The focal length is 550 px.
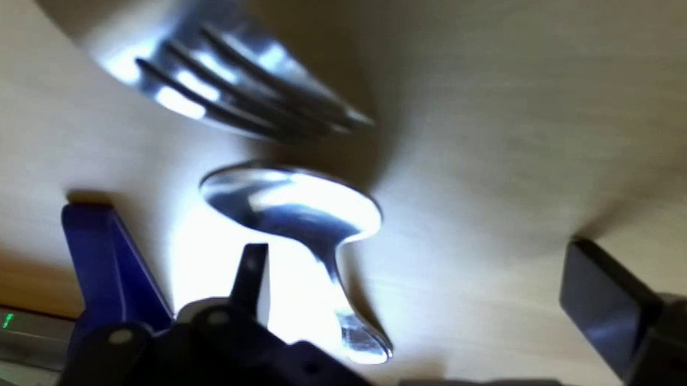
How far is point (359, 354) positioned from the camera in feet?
0.870

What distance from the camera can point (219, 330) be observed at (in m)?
0.108

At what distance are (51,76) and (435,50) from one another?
0.082 metres

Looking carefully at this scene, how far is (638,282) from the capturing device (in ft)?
0.437

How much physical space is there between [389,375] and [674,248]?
18.3 centimetres

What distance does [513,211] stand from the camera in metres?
0.151

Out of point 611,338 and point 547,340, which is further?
point 547,340

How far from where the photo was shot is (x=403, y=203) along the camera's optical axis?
0.500 ft

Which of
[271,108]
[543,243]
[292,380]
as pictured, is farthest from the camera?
[543,243]

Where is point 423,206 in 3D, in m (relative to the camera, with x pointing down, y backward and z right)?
(0.004, -0.152, 0.022)

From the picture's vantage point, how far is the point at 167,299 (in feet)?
0.764

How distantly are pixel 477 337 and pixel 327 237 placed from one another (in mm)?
112

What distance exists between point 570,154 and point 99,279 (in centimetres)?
14.3

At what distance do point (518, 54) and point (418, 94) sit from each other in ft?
0.068

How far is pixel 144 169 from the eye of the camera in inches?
5.79

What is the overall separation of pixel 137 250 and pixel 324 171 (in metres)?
0.086

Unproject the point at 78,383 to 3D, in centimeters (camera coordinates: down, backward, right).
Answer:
(3.2, -9.1, -4.5)

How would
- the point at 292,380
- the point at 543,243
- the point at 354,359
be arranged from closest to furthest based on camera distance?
the point at 292,380, the point at 543,243, the point at 354,359

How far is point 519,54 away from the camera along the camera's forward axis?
10.4cm

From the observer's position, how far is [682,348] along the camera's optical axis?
0.099 meters

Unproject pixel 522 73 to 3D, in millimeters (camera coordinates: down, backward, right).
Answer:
(-23, -108, 35)

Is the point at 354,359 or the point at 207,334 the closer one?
the point at 207,334

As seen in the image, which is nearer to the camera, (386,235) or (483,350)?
(386,235)
